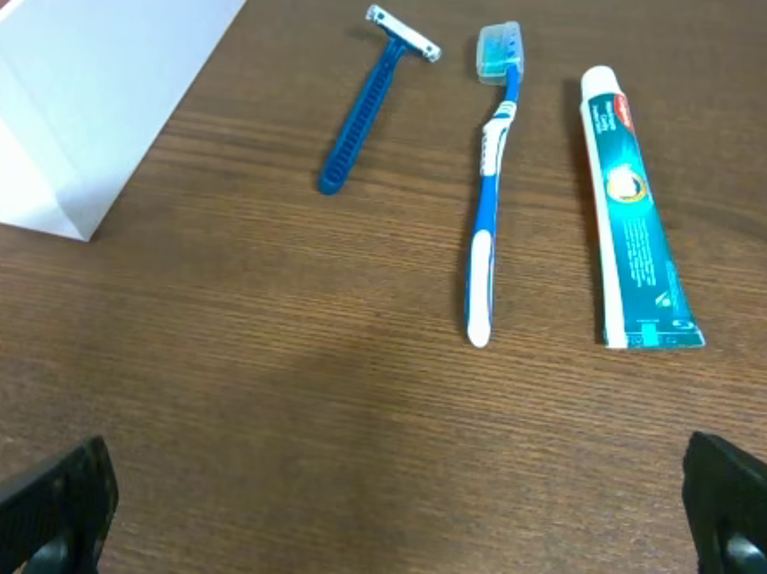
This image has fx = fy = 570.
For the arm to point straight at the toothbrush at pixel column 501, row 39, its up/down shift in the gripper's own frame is 5.5 centimeters up.
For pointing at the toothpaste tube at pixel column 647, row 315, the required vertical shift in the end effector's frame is down.
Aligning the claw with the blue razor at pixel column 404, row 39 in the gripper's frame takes 0.8 centimeters to the right and 5.5 centimeters up.
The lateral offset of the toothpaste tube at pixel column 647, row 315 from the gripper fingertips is 9.7 centimeters to the right.
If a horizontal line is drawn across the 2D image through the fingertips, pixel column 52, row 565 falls below it.
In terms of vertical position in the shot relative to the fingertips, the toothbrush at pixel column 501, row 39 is further up.
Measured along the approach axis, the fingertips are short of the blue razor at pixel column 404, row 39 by 24.8 centimeters.
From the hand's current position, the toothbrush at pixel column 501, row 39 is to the right.
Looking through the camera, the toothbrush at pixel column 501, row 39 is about 30.0 centimeters away.
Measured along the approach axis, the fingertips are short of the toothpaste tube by 11.2 centimeters.
